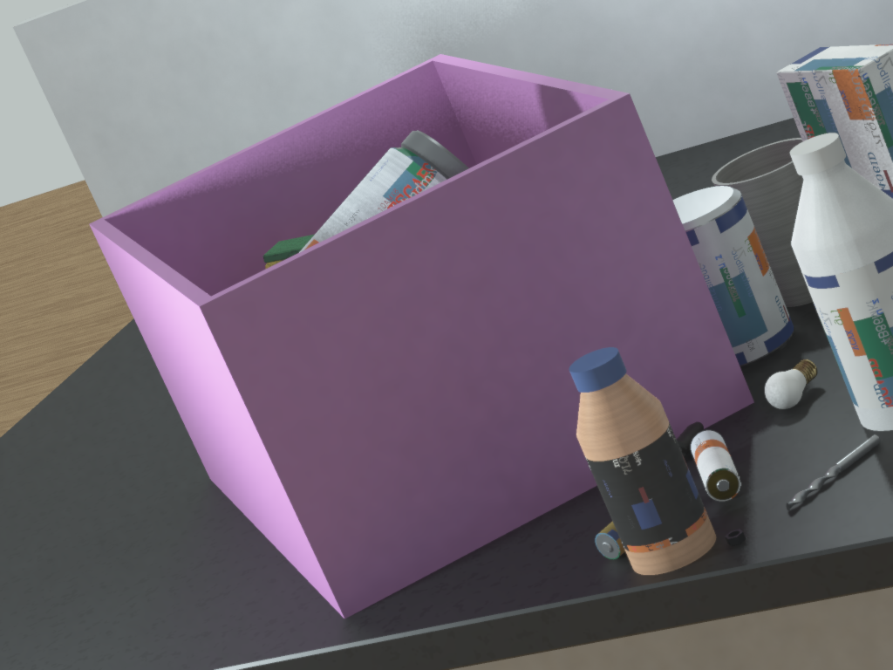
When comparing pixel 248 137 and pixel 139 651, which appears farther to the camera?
pixel 248 137

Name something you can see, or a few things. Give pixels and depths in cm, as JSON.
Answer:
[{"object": "battery", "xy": [715, 466], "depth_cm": 151.6}, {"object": "bottle", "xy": [638, 467], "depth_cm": 143.6}]

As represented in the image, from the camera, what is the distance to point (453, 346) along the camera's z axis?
1.580 m

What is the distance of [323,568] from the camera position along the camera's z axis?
5.181ft

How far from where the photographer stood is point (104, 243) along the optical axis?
1.871 meters

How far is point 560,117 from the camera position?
5.614 feet

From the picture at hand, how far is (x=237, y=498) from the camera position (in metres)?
1.845

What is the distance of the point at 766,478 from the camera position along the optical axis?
1524mm

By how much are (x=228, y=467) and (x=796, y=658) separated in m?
0.874

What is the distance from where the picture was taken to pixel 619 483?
1.442 m

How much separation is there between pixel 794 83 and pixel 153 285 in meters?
0.442

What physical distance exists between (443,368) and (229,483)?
1.050 feet

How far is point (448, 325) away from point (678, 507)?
21.1 centimetres

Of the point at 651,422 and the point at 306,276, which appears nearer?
the point at 651,422

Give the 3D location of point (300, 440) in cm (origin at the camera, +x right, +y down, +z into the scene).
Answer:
(-8.9, 6.5, 156.1)

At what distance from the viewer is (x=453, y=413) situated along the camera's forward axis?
5.210ft

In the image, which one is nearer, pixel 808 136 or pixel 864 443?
pixel 864 443

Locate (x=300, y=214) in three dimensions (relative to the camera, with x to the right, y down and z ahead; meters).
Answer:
(-0.111, -0.092, 1.941)
